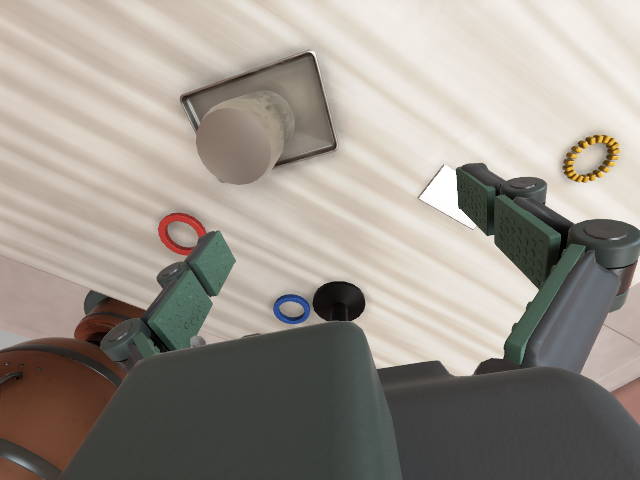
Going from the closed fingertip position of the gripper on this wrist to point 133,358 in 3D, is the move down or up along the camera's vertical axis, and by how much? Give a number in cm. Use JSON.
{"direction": "down", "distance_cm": 5.6}

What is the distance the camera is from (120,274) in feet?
1.778

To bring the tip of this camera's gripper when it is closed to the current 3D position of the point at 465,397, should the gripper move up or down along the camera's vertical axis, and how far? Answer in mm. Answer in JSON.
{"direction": "down", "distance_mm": 35}

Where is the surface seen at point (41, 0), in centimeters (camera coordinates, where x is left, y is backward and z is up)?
(32.1, -33.5, 27.6)

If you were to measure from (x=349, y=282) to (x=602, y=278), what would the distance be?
454 millimetres

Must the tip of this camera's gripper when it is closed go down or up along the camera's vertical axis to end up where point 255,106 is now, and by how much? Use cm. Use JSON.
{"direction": "up", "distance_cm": 10.8}

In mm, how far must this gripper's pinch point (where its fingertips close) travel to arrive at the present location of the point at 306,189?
277

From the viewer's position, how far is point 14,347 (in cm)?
61.7

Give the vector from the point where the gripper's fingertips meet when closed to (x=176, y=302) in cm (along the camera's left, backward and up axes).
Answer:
(7.2, 4.2, -4.0)

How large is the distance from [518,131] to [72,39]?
0.573m

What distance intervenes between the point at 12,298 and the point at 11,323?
248 mm

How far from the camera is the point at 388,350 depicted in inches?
24.33

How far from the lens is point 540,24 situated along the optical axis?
326 millimetres

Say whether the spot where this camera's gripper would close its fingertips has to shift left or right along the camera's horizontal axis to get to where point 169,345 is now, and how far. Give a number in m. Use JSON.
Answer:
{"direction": "left", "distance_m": 0.072}

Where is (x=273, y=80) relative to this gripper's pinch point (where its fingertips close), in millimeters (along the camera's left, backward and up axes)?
(67, -191, 187)

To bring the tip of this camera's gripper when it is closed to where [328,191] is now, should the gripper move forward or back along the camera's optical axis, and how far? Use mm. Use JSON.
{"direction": "forward", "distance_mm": 268}

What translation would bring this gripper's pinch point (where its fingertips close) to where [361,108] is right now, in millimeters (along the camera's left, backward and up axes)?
(-46, -207, 159)

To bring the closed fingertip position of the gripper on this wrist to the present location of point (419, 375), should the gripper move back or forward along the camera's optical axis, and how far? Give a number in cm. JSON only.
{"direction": "back", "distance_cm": 11.9}

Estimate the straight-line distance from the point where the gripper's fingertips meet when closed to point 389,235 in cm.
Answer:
32.0

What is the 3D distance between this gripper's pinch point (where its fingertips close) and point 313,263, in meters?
0.343
